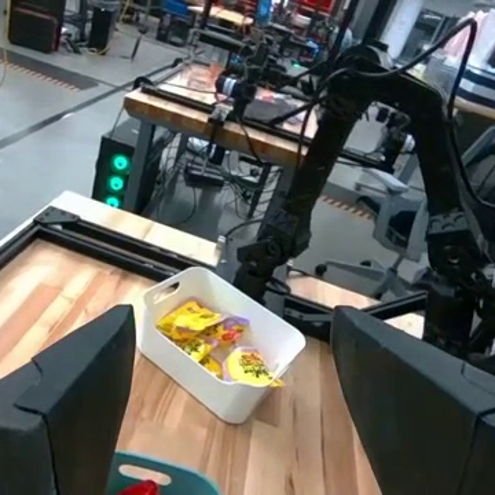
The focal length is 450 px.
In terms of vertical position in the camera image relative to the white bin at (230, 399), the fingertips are further up.
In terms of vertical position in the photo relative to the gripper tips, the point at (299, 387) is further down.
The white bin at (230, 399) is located 434 millimeters from the end effector's fingertips.
